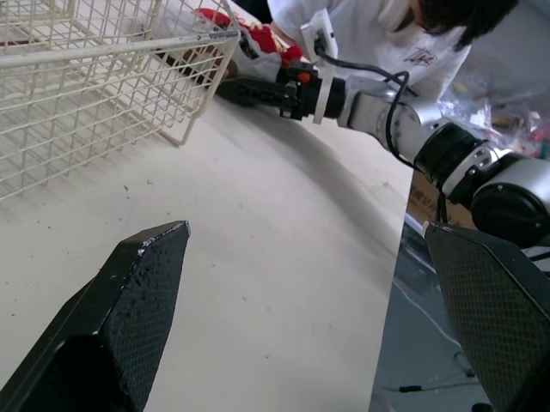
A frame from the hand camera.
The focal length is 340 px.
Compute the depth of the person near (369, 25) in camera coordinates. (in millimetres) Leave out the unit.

858

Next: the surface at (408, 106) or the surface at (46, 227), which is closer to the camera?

surface at (46, 227)

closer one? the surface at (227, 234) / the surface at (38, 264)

surface at (38, 264)

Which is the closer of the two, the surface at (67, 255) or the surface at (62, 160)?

surface at (67, 255)

